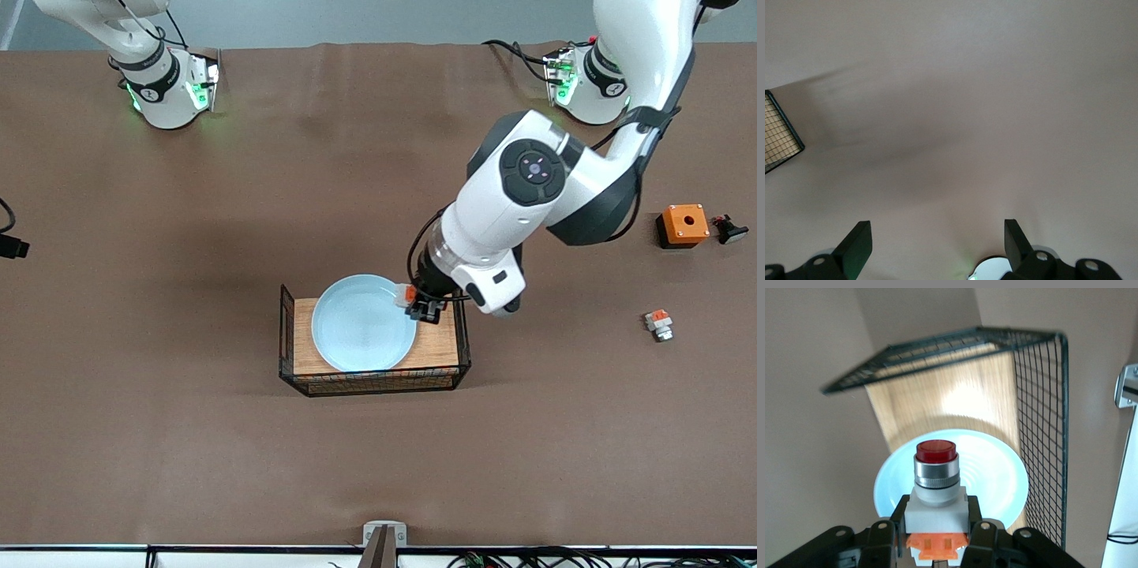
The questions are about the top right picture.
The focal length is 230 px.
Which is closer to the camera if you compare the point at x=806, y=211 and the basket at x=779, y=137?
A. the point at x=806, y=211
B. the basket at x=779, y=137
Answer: B
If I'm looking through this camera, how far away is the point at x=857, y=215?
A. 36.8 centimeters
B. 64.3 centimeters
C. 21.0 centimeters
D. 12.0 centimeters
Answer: B
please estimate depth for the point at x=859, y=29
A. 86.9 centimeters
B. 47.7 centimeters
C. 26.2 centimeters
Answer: B
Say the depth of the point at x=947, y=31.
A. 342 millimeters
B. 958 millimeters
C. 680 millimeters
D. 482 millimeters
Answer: D
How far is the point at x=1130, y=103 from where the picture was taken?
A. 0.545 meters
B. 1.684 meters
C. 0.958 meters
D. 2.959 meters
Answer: A
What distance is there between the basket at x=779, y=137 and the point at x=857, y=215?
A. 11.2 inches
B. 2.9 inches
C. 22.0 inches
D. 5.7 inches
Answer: A
